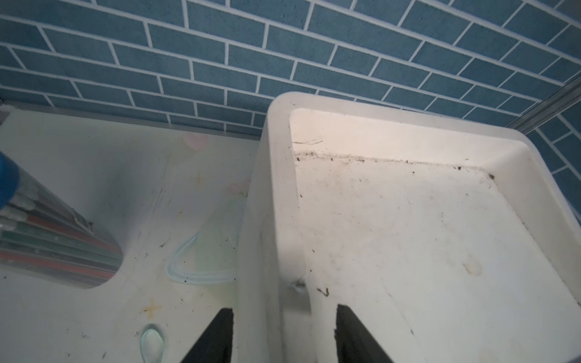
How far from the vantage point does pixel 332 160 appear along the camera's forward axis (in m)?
0.164

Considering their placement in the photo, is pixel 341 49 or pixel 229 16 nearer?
pixel 229 16

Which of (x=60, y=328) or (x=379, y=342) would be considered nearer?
(x=379, y=342)

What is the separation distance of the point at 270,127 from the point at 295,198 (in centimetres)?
4.4

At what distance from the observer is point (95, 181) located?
0.346m

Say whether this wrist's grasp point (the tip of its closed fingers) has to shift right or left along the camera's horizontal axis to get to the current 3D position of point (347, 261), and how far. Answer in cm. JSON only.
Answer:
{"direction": "right", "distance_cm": 4.0}

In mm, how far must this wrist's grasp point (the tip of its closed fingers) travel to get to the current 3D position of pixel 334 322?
37

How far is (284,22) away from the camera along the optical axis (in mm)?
318

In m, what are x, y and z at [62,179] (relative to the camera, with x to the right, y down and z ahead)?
(-0.364, -0.024, 0.334)

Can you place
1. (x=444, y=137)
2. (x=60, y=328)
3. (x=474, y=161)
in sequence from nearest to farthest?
(x=444, y=137)
(x=474, y=161)
(x=60, y=328)

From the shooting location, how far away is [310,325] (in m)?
0.081

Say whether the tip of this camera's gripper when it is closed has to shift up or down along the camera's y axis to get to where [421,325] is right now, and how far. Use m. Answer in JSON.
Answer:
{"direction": "down", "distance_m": 0.022}

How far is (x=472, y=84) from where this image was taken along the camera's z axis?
429mm

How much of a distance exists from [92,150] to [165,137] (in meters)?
0.121

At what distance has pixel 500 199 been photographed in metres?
0.191

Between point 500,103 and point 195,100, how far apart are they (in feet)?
2.259

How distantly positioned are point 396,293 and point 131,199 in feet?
1.312

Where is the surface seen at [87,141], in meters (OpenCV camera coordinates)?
(-0.362, -0.092, 0.376)

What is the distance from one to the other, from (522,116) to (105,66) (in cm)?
92.2

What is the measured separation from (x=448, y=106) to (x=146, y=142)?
666mm

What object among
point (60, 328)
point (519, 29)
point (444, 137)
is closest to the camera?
point (444, 137)

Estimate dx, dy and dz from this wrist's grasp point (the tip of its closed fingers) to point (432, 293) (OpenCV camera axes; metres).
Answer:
(0.096, 0.010, 0.037)

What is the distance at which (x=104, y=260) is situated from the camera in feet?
0.865

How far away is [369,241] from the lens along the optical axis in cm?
14.0

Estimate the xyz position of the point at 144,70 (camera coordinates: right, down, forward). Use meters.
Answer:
(-0.250, -0.209, 0.365)

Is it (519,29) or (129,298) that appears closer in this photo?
(129,298)

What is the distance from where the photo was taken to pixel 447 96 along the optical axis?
1.474 feet
